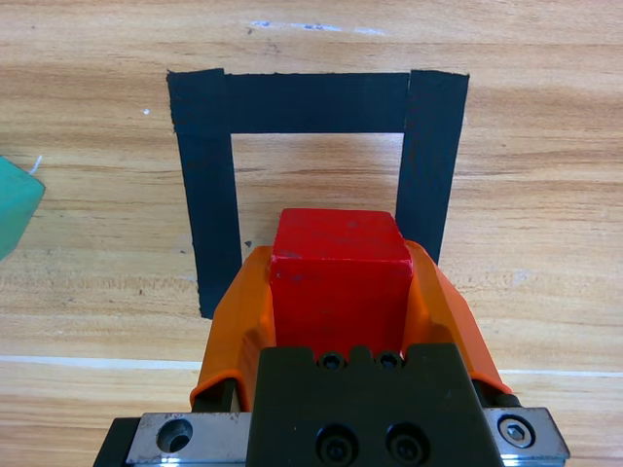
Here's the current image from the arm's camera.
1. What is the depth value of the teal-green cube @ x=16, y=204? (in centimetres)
Around 13.7 cm.
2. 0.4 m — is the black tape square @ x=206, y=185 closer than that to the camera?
Yes.
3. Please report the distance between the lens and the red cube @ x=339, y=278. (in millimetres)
Around 107 mm.
